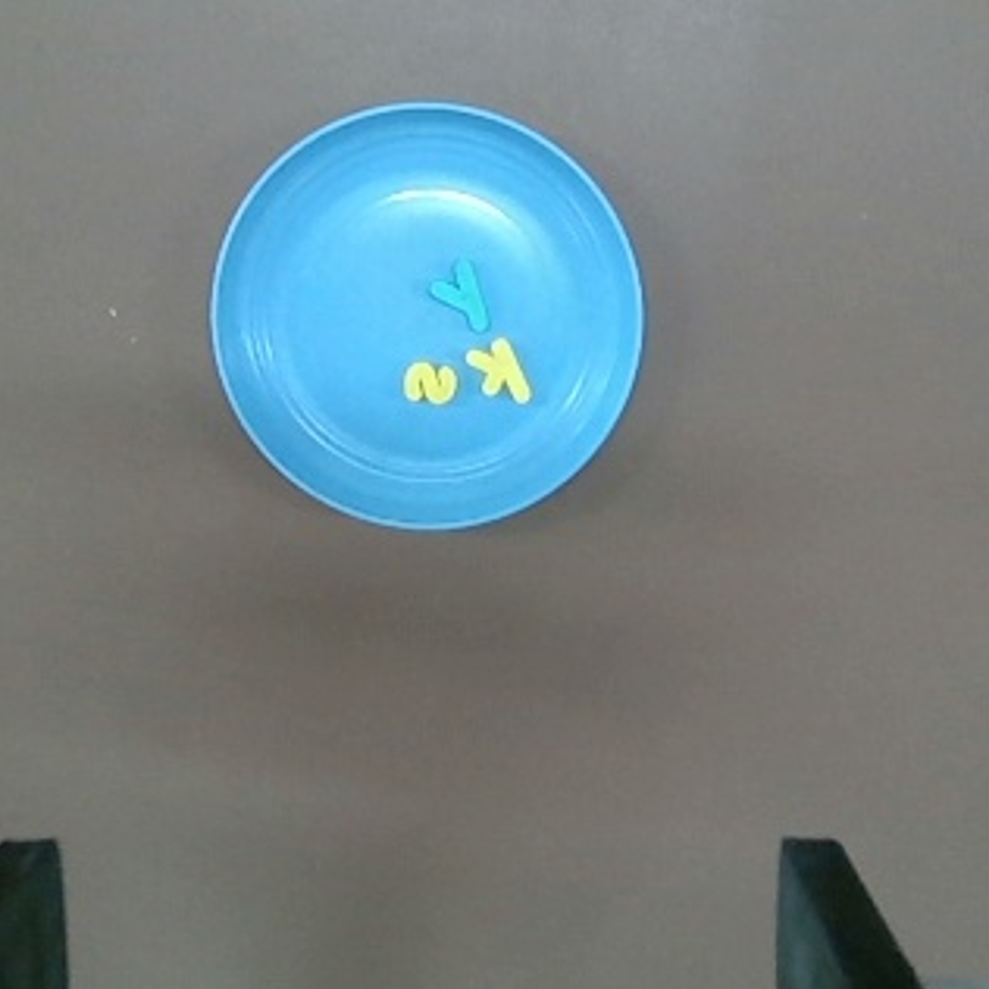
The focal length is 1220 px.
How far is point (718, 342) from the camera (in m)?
0.587
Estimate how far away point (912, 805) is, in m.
0.636
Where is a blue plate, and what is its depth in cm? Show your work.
Pixel: (424, 283)
Edges: (214, 316), (643, 316)
Span in pixels = 643 - 214 = 429 px
Actual span ≈ 19.7 cm
Distance from the camera = focal length × actual span / span in pixels = 1220 × 19.7 / 429 = 56.0 cm
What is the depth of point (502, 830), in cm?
63.6
